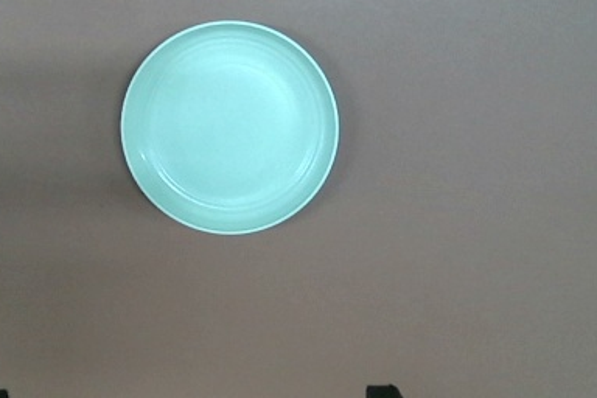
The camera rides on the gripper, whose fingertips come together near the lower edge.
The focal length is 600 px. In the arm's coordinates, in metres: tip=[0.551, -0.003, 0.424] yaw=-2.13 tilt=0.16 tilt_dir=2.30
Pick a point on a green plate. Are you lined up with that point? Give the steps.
Green plate: at (230, 118)
Spot straight below the gripper: (242, 108)
Offset right in the picture: about -0.011 m
Offset up in the picture: about -0.009 m
Picture right, in the arm's axes = (cos(yaw), sin(yaw)) = (cos(-2.13), sin(-2.13)) = (-0.531, -0.848)
Picture up, in the arm's axes = (-sin(yaw), cos(yaw)) = (0.848, -0.531)
Move = offset right * picture right + offset up * picture up = -0.011 * (-0.531, -0.848) + (-0.009) * (0.848, -0.531) = (-0.002, 0.014) m
New position = tip + move = (0.551, -0.003) + (-0.002, 0.014) = (0.549, 0.011) m
Length of the move = sqrt((-0.002)^2 + 0.014^2) = 0.014 m
Lined up (within 0.02 m)? 0.014 < 0.02, so yes
